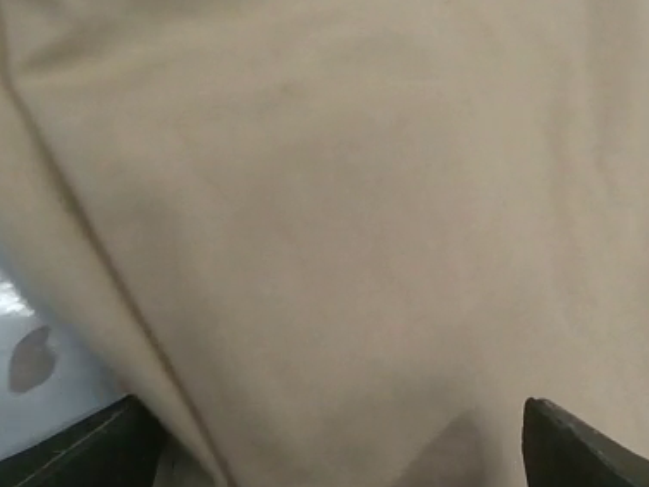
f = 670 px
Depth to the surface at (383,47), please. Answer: 0.176 m
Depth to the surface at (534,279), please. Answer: 0.187 m
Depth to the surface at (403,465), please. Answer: 0.153 m
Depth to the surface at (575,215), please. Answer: 0.203 m
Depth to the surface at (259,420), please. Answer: 0.139 m
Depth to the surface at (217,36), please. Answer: 0.155 m
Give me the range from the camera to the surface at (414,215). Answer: 0.170 m
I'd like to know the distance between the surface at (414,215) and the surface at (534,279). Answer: 0.044 m
